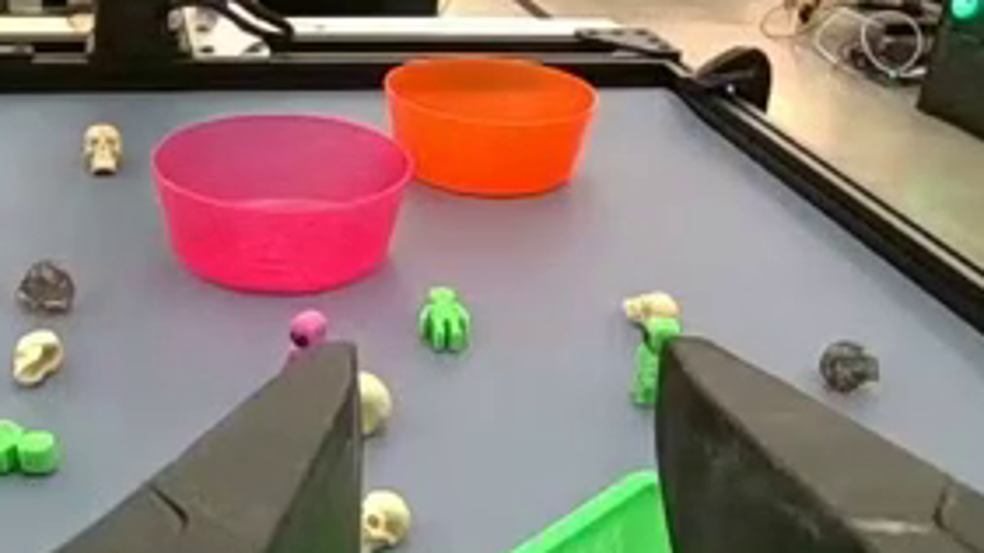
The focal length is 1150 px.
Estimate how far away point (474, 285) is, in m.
0.49
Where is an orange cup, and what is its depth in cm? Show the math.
Position in the image: (492, 134)
Endpoints: (393, 127), (586, 127)
Size in pixels = 586 - 393 = 193 px
True size ≈ 10.0 cm
Distance from the camera = focal length · true size / size in pixels = 1150 · 10.0 / 193 = 59.6 cm
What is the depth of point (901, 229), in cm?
54.4
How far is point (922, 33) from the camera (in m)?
3.15
